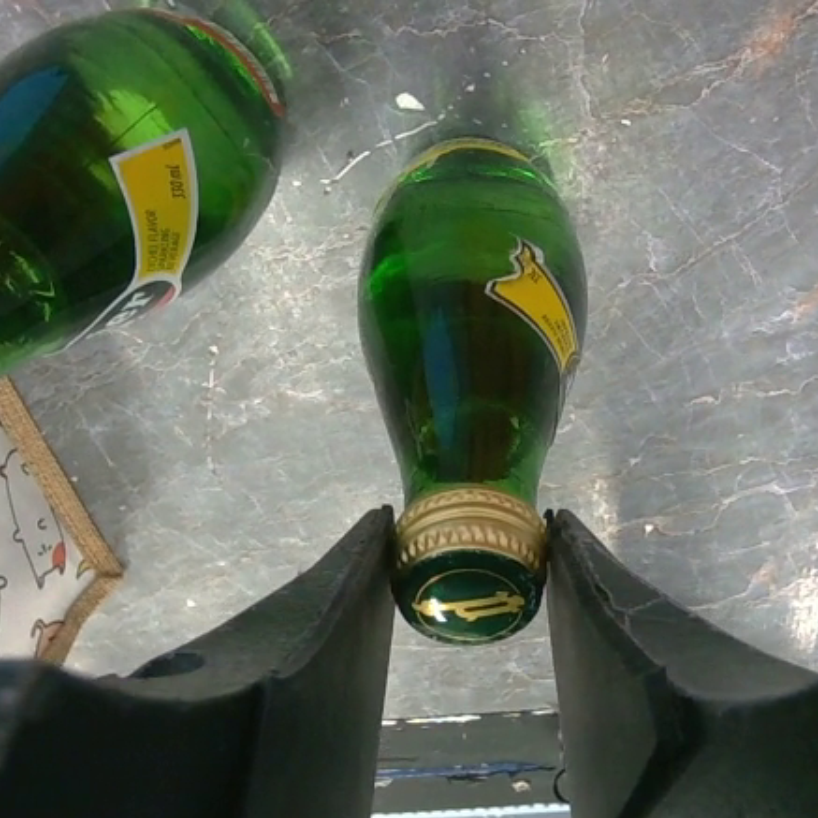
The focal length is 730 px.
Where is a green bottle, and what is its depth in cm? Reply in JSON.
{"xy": [472, 289], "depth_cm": 16.1}
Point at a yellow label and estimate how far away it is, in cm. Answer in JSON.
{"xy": [530, 291], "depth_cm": 16.6}
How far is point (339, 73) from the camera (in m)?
0.24
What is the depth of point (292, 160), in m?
0.26
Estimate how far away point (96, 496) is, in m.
0.36
